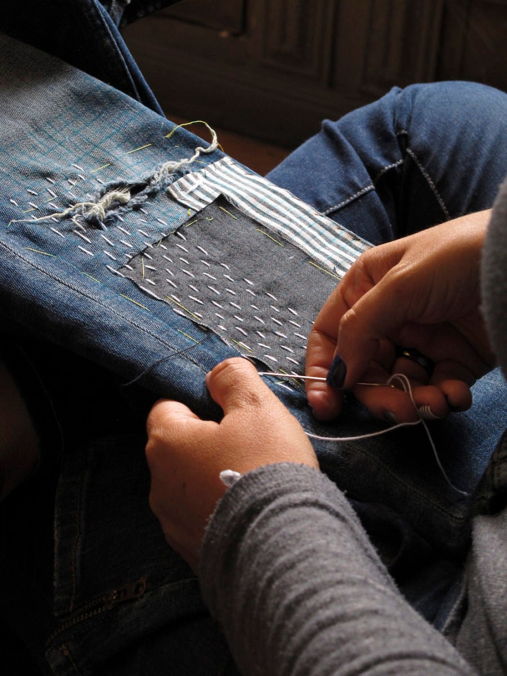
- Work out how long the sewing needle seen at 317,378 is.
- 0.063m.
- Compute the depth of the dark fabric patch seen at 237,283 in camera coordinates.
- 0.507m.
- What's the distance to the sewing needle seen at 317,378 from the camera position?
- 0.470m.
